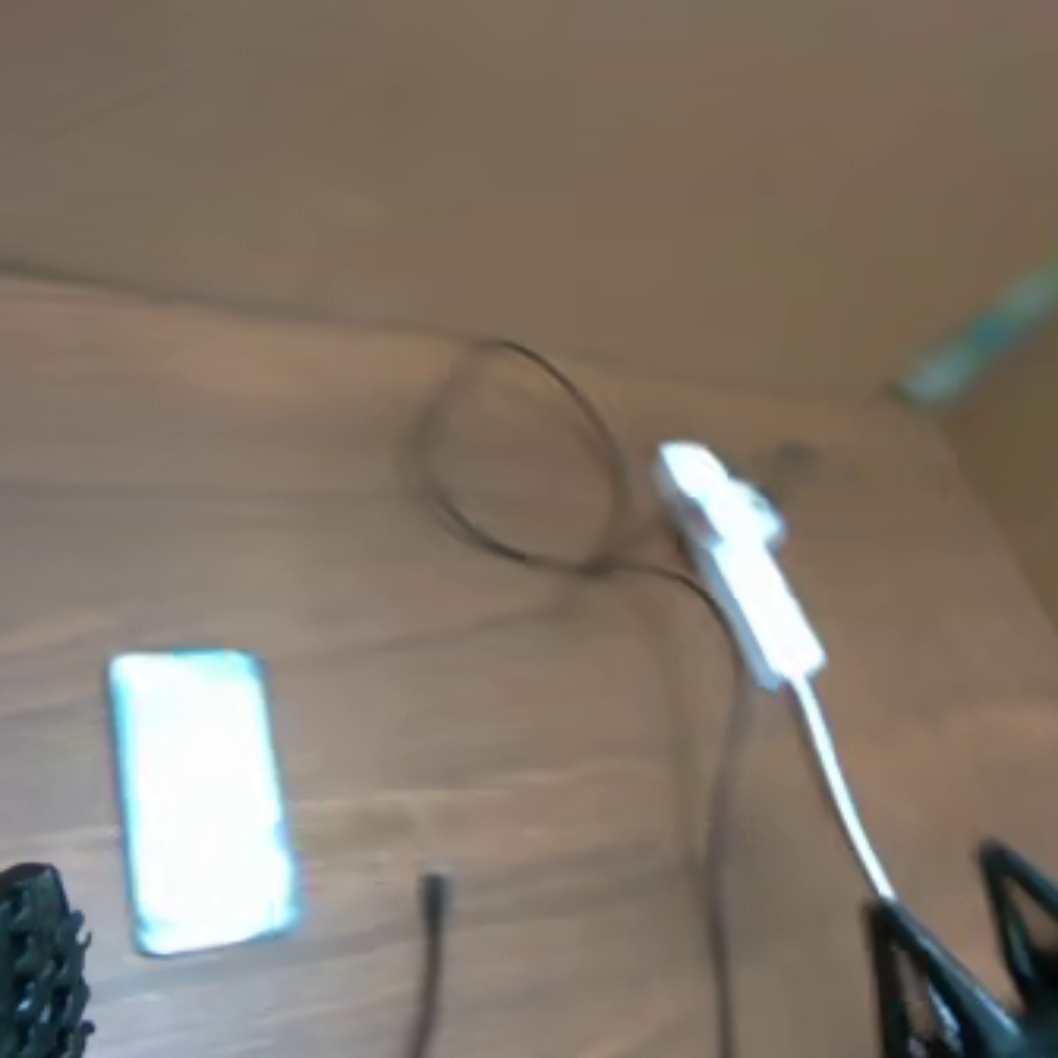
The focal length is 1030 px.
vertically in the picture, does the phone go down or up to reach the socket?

Up

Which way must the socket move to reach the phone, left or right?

Left

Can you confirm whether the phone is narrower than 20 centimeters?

Yes

